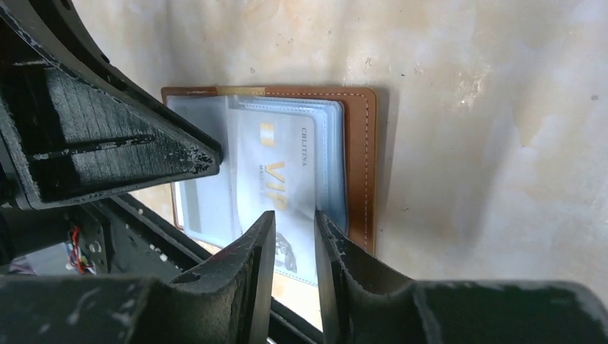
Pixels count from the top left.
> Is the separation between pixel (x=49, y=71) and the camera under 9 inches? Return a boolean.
True
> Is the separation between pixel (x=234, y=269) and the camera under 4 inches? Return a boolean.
True
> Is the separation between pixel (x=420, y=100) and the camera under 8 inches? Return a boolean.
True
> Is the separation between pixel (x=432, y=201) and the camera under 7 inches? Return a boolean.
True
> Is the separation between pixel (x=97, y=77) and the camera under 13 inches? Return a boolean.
True
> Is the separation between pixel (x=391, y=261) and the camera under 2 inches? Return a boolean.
False
